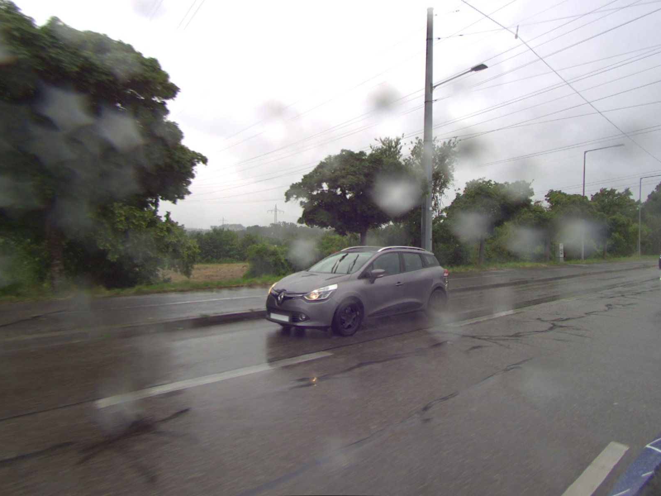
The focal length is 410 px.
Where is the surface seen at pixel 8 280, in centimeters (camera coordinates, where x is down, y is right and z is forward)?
(146, -1491, 1904)

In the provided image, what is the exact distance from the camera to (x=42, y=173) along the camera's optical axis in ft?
27.7

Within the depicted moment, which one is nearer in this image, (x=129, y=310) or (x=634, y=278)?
(x=129, y=310)

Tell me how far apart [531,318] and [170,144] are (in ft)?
29.4

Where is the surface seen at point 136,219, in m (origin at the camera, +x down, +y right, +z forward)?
(-1.57, -11.23, 23.68)

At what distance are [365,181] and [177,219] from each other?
72.4 feet

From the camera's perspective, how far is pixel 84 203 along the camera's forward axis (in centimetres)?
945

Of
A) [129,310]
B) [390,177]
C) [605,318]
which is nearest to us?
[129,310]

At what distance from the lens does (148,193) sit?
1085 cm

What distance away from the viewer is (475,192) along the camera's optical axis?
20.6 metres

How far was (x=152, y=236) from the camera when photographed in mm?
25675

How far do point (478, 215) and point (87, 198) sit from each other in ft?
55.0

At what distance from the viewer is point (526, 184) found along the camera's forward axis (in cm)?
2033

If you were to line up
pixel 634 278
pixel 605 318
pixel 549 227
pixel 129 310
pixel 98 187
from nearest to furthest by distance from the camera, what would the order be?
1. pixel 129 310
2. pixel 605 318
3. pixel 98 187
4. pixel 634 278
5. pixel 549 227

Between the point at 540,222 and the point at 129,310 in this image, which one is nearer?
the point at 129,310

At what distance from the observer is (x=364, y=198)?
14676mm

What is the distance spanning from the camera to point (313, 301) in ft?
21.8

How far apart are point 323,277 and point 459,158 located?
56.7 feet

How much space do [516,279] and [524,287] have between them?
1777mm

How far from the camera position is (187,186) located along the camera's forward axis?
11.4m

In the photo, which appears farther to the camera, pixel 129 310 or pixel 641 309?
pixel 641 309

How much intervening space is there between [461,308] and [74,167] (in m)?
8.89

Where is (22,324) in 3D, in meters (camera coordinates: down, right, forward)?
(1.18, -4.95, 6.60)
